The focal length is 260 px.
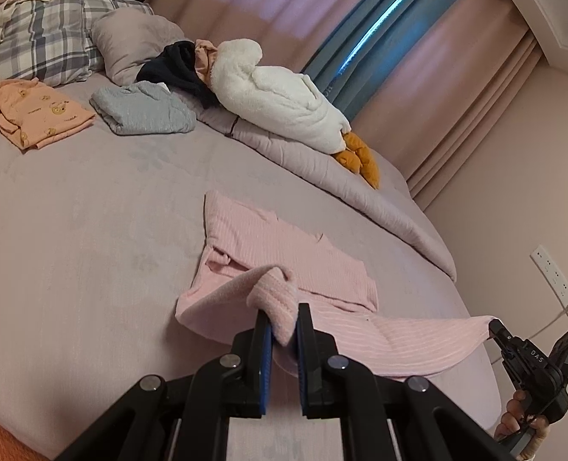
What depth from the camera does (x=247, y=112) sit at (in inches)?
25.08

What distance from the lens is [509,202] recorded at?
1.116 metres

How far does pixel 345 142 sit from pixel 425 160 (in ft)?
3.149

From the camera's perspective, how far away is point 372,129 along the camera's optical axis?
142.9cm

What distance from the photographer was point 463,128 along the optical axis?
1.342 meters

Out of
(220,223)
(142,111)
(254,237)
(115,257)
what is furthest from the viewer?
(142,111)

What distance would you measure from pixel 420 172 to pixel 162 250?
172.0 centimetres

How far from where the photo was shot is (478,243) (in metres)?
1.251

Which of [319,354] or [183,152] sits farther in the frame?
[183,152]

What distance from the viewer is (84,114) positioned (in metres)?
0.355

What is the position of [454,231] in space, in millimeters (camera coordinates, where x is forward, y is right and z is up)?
(1461, 1123, 10)

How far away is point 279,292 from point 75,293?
22.5cm

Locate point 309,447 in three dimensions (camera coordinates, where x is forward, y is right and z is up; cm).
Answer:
(20.3, 2.6, -22.8)

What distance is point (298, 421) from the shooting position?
0.223m

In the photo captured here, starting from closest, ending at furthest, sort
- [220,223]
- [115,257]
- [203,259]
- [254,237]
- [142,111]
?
[115,257], [203,259], [220,223], [254,237], [142,111]

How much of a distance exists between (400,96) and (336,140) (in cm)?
84.7

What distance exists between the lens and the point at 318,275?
0.441m

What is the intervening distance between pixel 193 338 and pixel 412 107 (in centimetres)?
165.2

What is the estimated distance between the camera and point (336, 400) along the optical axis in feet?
0.197

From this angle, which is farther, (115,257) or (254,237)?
(254,237)

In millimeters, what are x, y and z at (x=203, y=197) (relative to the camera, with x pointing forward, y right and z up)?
(434, -140, 57)

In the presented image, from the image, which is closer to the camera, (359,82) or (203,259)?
(203,259)

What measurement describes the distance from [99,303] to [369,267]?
0.549 meters
